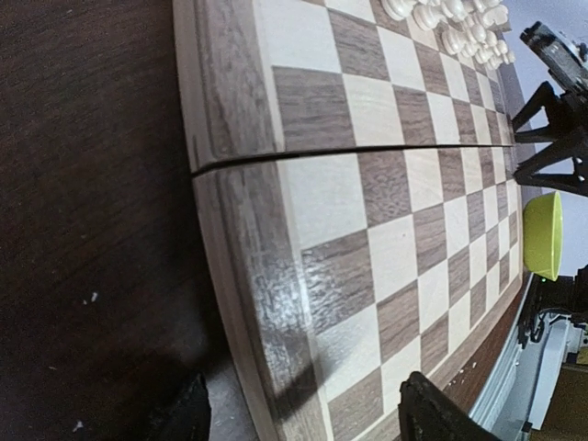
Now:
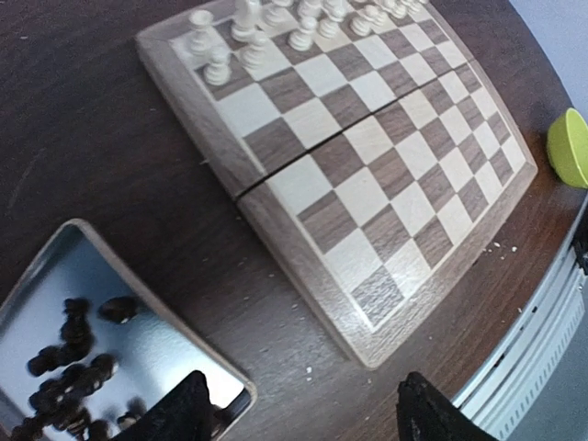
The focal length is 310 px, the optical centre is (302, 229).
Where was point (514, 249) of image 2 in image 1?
[476, 366]
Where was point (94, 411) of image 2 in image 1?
out of view
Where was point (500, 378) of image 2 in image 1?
out of view
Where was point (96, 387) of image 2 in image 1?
out of view
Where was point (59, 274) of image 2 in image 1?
out of view
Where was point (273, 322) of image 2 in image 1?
out of view
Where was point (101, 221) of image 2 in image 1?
out of view
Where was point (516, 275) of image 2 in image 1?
[470, 388]
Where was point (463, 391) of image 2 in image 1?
out of view
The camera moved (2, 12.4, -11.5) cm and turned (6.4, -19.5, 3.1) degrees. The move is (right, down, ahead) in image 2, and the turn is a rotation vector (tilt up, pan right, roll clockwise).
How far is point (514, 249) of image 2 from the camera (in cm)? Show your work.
Same point in image 1: (476, 366)
Lens distortion: too large to triangulate
Estimated depth ≈ 27.9 cm
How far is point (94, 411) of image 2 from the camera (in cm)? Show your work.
Same point in image 1: out of view, so can't triangulate
Estimated depth ≈ 15.3 cm
